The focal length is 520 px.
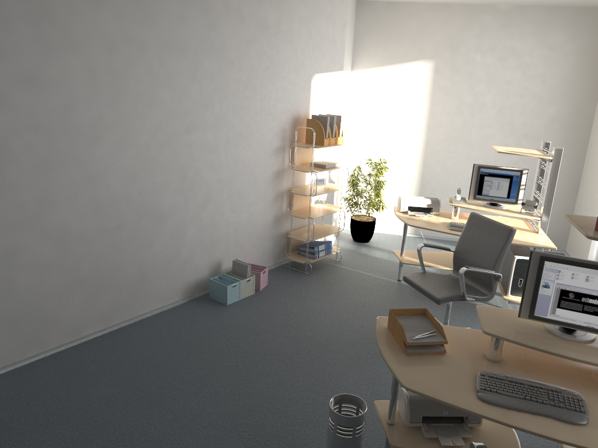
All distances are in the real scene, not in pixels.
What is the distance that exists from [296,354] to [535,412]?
2.07 m

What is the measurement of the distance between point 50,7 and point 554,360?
369cm

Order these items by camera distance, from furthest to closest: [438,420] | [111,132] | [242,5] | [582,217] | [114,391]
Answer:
[242,5] > [111,132] > [114,391] > [438,420] > [582,217]

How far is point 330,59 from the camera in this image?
575cm

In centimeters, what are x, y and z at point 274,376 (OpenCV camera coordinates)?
(-18, 110, 374)

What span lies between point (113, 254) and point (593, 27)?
5.85 m

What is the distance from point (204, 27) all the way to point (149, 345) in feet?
8.65

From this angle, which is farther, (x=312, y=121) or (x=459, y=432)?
(x=312, y=121)

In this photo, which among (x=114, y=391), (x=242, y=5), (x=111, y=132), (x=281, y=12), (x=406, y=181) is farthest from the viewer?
(x=406, y=181)

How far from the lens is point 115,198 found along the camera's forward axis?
159 inches

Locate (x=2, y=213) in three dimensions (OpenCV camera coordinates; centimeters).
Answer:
(-195, -7, 339)

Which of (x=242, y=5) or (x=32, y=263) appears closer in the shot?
(x=32, y=263)

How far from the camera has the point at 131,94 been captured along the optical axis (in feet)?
12.9

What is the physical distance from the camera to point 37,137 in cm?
346

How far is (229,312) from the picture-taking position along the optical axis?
4672 millimetres

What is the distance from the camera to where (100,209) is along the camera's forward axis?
155 inches

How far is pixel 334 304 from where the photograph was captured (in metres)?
4.94

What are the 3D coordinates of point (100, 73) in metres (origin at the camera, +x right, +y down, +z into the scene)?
(-1.42, -1.08, 3.70)

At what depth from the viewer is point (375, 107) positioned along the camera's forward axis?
22.3 feet

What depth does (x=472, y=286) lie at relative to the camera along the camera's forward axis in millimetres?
4251

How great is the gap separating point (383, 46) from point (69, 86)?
4.23 m

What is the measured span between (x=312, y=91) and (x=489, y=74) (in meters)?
2.39

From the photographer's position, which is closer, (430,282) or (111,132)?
(111,132)
